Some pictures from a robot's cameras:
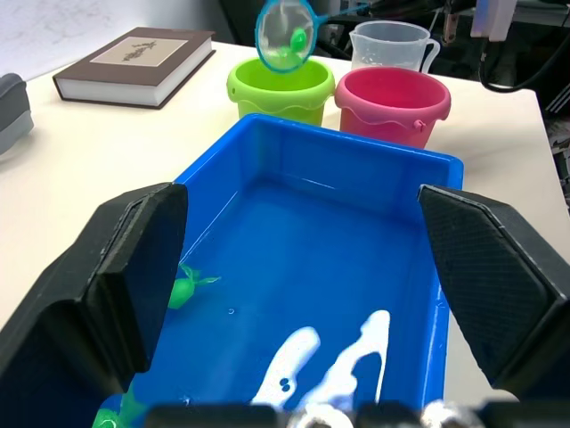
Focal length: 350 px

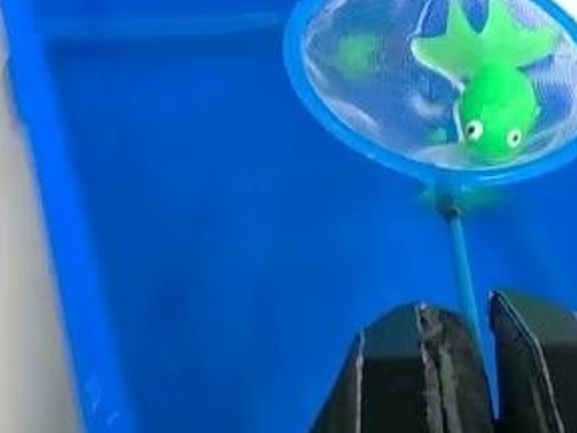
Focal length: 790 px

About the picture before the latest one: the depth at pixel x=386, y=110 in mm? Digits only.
328
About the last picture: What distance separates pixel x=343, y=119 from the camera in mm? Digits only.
172
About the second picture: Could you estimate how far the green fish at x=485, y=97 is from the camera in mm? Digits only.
175
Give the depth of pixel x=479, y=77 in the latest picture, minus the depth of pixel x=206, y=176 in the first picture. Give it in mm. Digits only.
-106
